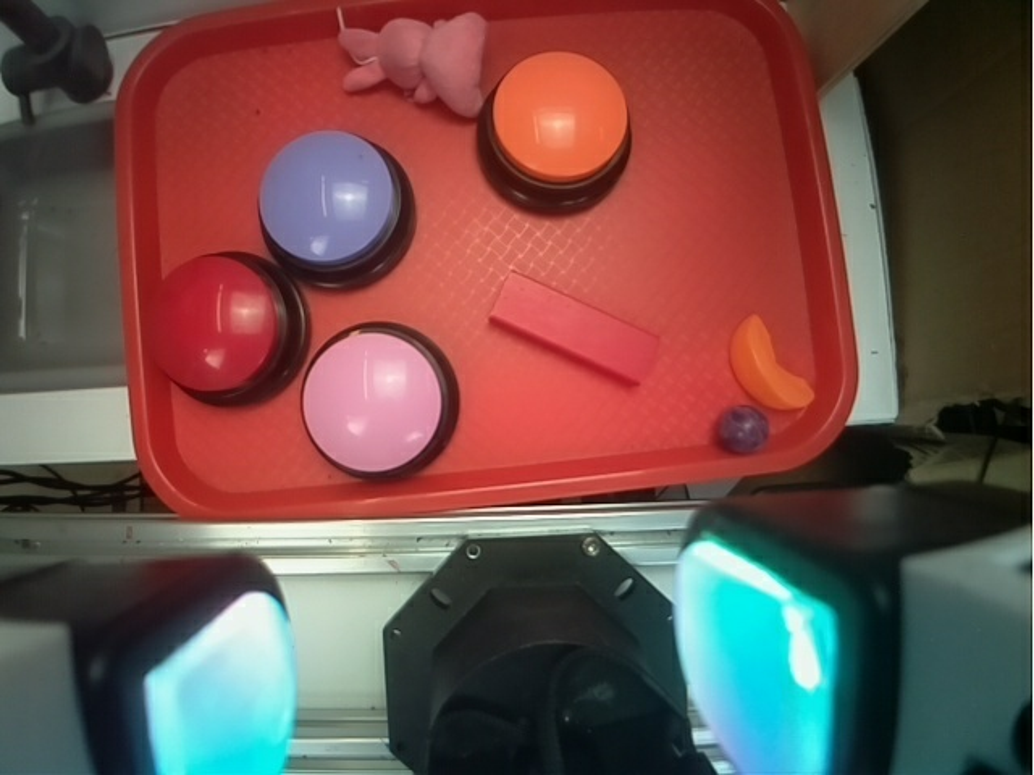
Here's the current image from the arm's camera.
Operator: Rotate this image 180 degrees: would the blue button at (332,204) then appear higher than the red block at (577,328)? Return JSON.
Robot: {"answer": "no"}
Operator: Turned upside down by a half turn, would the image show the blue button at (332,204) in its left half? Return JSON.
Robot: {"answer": "no"}
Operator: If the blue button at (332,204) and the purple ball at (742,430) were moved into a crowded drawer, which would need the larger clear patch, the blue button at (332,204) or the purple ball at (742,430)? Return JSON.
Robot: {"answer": "the blue button"}
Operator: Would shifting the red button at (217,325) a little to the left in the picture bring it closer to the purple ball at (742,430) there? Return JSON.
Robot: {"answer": "no"}
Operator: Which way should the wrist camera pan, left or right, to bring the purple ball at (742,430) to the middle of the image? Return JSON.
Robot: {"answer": "right"}
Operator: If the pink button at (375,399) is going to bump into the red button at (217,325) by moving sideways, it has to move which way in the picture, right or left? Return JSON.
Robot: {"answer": "left"}
